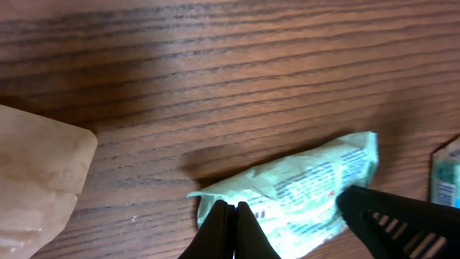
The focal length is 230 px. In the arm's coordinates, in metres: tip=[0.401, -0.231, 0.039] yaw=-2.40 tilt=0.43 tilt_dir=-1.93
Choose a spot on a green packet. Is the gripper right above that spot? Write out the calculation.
Green packet: pixel (290, 188)
Spot straight below the gripper: (198, 168)
Offset right in the image ≈ 0.048 m
Offset up in the image ≈ -0.010 m
Image right, in the arm's axes = (cos(yaw), sin(yaw)) = (cos(-2.40), sin(-2.40)) = (-0.737, -0.675)
Image up, in the arm's axes = (-sin(yaw), cos(yaw)) = (0.675, -0.737)
Move = offset right × image right + offset up × image up = 0.048 × (-0.737, -0.675) + (-0.010) × (0.675, -0.737) = (-0.042, -0.025) m
Target = tip + move = (0.401, -0.231) + (-0.042, -0.025) = (0.359, -0.256) m
Length of the move = √((-0.042)² + (-0.025)²) = 0.049 m
Lined up (within 0.02 m)? 0.049 ≥ 0.02, so no
